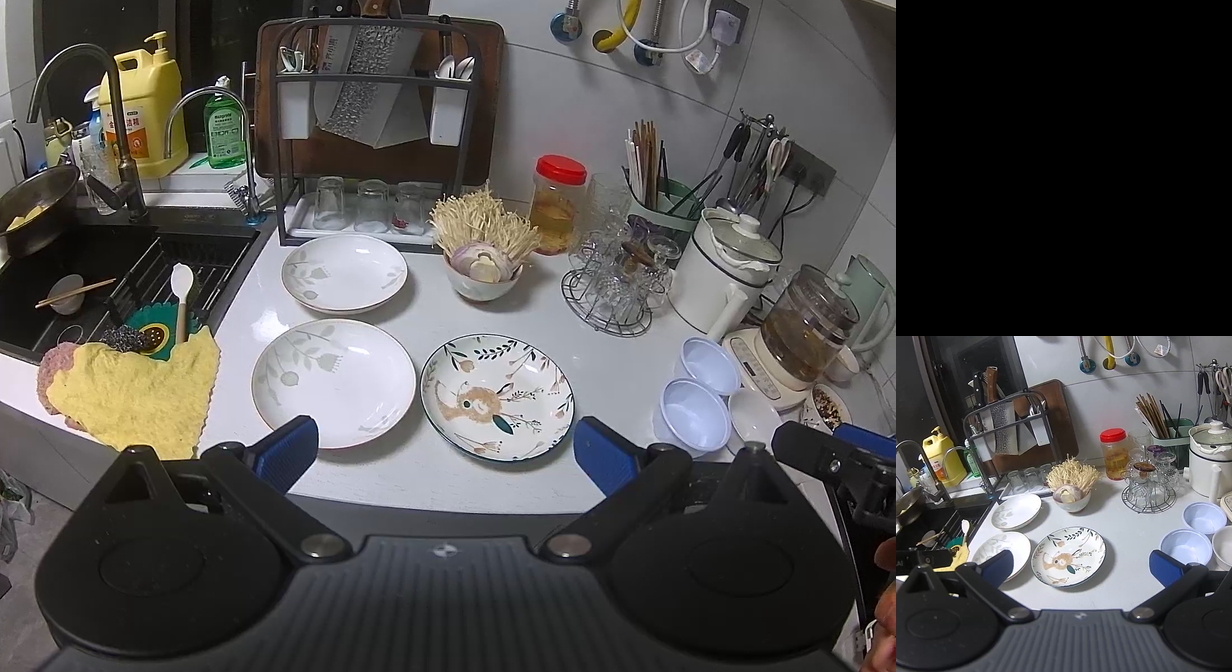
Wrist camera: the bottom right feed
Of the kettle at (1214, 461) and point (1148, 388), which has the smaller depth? the kettle at (1214, 461)
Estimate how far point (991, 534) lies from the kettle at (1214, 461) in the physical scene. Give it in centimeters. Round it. approx. 72 cm
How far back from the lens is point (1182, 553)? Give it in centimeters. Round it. approx. 42 cm
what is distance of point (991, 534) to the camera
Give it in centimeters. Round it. approx. 68 cm
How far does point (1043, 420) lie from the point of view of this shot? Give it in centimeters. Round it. approx. 62 cm
